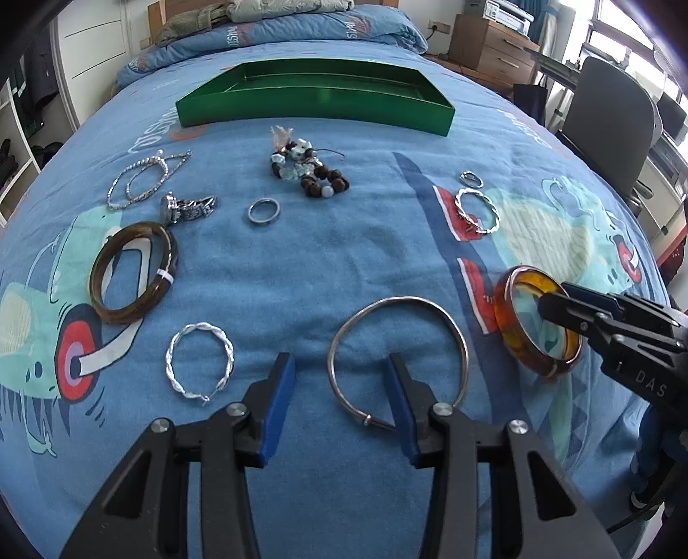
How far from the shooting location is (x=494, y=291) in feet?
0.458

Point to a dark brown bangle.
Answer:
[132, 271]

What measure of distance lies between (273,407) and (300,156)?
0.568 ft

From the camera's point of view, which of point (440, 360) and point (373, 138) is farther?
point (373, 138)

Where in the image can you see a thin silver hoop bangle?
(465,352)

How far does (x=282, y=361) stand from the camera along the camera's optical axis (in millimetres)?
107

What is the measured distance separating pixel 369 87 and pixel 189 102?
0.247 m

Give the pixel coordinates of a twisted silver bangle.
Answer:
(200, 364)

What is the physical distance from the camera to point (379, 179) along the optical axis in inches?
6.89

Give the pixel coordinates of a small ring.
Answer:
[264, 211]

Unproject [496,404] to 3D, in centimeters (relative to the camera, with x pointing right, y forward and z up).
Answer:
(8.1, 11.0, -5.9)

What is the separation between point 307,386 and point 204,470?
66mm

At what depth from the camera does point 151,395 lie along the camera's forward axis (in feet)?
0.333

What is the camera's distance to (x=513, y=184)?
19.8 centimetres

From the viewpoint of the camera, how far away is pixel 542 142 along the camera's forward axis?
0.292 meters

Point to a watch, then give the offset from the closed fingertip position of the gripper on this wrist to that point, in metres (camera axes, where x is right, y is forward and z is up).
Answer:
[188,209], offset (-0.103, 0.022, 0.089)

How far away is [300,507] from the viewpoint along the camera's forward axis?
8.5 centimetres

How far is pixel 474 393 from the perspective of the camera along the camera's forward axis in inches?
4.41

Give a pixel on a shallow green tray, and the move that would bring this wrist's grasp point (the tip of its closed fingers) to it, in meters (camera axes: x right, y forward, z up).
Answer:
[315,109], offset (-0.025, 0.086, 0.212)

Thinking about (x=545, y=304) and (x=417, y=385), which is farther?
(x=545, y=304)

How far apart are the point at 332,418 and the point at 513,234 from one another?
0.582 feet

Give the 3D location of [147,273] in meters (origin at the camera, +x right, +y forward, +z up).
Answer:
(-0.124, 0.136, 0.010)

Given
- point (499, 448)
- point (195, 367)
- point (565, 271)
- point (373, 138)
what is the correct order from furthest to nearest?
point (373, 138) > point (565, 271) > point (195, 367) > point (499, 448)
